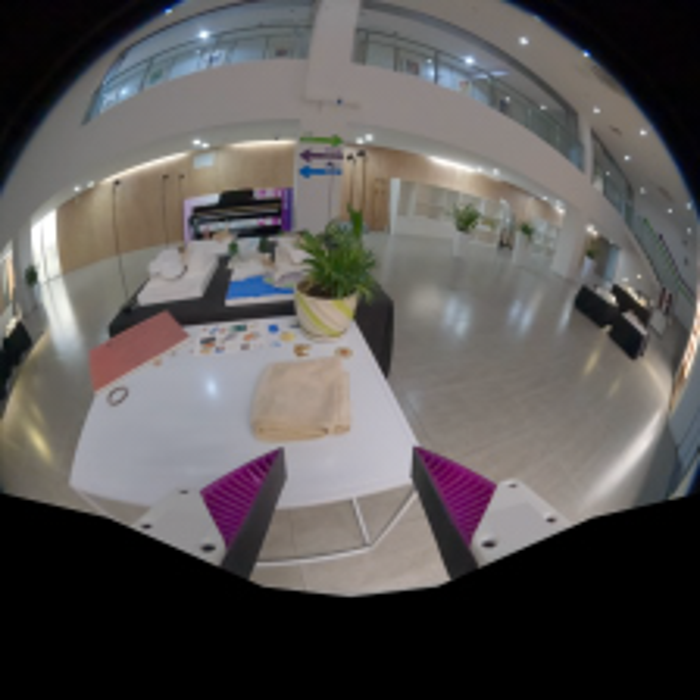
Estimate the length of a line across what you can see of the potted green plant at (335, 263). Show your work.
Actual size ≈ 31.1 cm
Edge pixels: (335, 223), (335, 335)
Size in pixels = 335 − 223 = 112 px
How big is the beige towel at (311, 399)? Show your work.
Actual size ≈ 20.1 cm
Edge pixels: (256, 405), (349, 395)
Size in pixels = √((349 − 256)² + (405 − 395)²) = 94 px
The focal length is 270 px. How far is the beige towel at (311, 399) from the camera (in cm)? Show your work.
Distance from the camera = focal length × actual size / size in pixels = 270 × 20.1 / 94 = 57.7 cm
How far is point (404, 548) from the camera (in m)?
0.96
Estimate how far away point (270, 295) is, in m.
0.99
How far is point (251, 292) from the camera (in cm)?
100.2
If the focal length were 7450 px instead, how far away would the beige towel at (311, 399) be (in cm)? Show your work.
Distance from the camera = focal length × actual size / size in pixels = 7450 × 20.1 / 94 = 1593.0 cm
